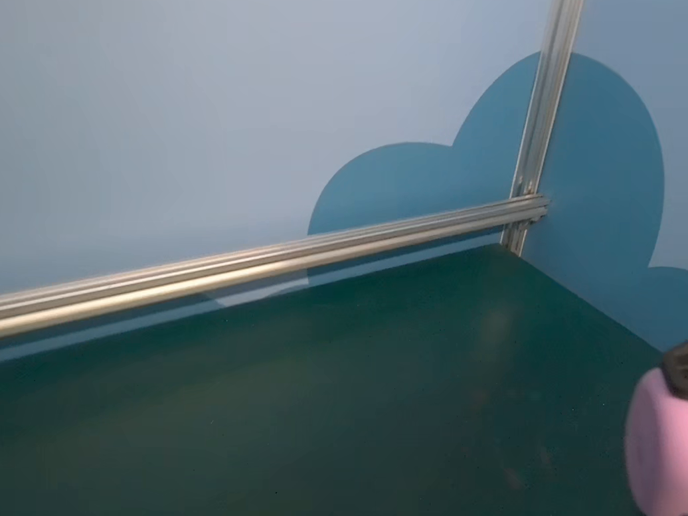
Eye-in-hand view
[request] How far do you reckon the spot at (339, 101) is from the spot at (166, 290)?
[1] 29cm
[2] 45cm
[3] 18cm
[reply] 1
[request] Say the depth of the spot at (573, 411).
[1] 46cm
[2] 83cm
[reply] 1
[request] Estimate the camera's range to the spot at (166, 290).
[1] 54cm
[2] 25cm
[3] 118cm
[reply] 1
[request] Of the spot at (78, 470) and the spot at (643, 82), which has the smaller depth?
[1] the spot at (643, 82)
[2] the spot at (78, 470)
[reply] 2
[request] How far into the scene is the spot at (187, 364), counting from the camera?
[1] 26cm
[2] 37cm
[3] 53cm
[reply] 3
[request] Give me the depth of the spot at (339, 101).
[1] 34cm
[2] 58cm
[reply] 2
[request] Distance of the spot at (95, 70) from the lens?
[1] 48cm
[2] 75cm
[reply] 1
